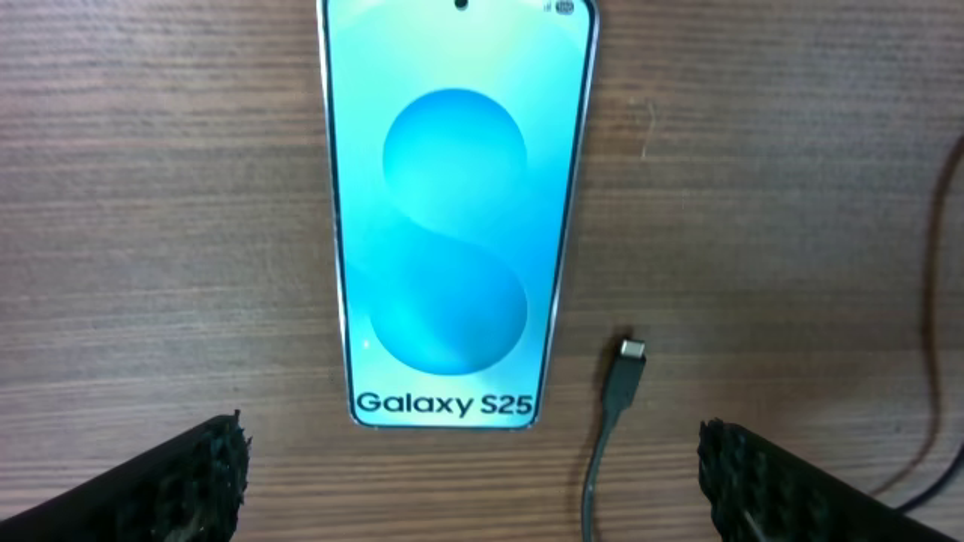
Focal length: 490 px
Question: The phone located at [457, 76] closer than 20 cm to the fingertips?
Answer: Yes.

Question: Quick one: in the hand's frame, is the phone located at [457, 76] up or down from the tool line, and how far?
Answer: 6.2 cm up.

